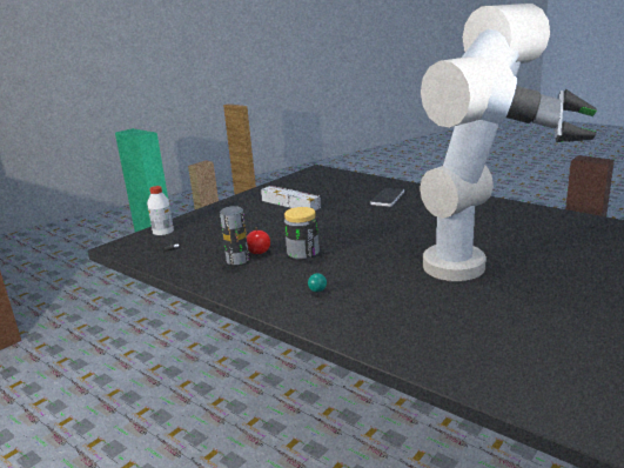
- Estimate depth: the jar near 301,233. Use m. Use a full sentence.
- The jar near 301,233 has a depth from the camera of 1.34 meters.
- Estimate depth: the phone near 388,196. Use m. Use a full sentence.
- The phone near 388,196 has a depth from the camera of 1.72 meters.
- Estimate depth: the box near 289,198. Use m. Use a full sentence.
- The box near 289,198 has a depth from the camera of 1.70 meters.
- Estimate depth: the spot at pixel 428,228. Use m. Use a full sentence.
- The spot at pixel 428,228 has a depth from the camera of 1.49 meters.
- Estimate depth: the spot at pixel 136,315. Use m. Use a full sentence.
- The spot at pixel 136,315 has a depth from the camera of 2.41 meters.
